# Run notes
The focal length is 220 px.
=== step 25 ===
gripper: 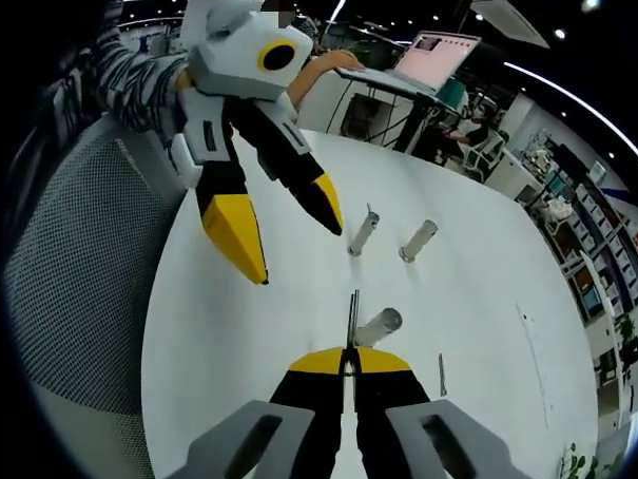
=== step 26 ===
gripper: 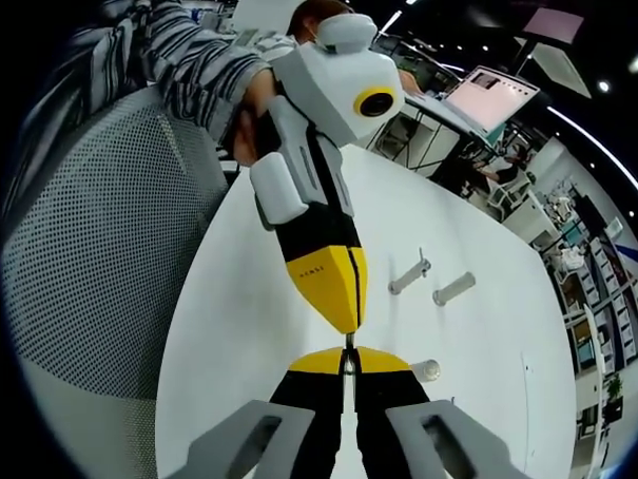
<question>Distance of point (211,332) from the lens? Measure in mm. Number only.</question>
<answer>169</answer>
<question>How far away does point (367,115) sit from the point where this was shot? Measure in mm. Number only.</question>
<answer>126</answer>
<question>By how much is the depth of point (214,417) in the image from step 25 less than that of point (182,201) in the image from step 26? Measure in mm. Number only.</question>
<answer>84</answer>
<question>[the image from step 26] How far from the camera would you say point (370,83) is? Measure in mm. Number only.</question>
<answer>102</answer>
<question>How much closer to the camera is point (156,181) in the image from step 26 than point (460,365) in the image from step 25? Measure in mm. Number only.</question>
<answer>33</answer>
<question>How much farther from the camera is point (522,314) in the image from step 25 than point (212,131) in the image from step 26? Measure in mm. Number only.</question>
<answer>134</answer>
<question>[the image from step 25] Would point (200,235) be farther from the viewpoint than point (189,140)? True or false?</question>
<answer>True</answer>
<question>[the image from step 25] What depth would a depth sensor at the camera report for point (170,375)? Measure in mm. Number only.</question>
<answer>136</answer>
